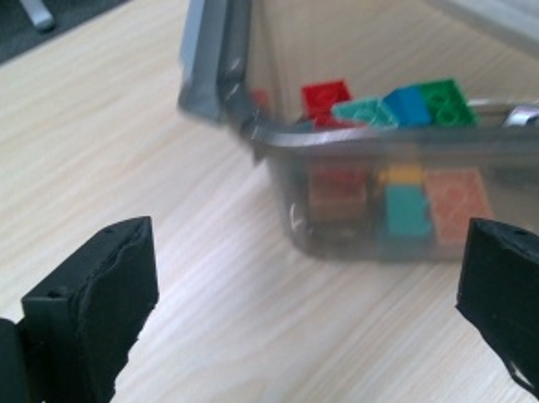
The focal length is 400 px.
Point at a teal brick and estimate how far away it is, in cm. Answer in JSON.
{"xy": [365, 110], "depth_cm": 24.9}
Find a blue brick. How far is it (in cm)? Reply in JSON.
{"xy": [404, 101], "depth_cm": 24.8}
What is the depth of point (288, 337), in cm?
22.2
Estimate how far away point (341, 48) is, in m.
0.336
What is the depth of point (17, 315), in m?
0.238
